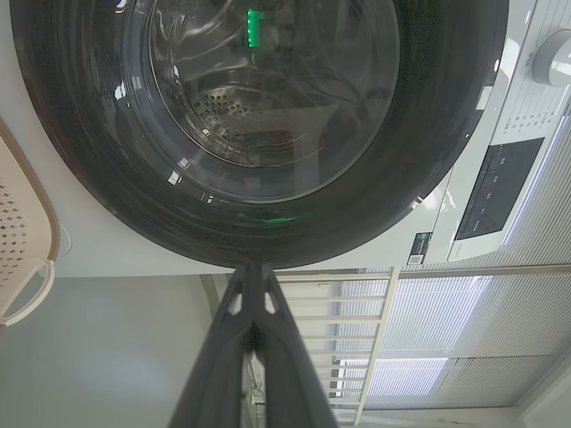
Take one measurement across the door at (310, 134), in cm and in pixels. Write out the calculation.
Real size ≈ 46.4 cm
Opposite edges: (48, 134), (470, 134)
Size in pixels = 470 - 48 = 422 px
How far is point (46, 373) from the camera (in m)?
0.59
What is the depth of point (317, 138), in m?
0.38
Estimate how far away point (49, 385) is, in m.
0.59
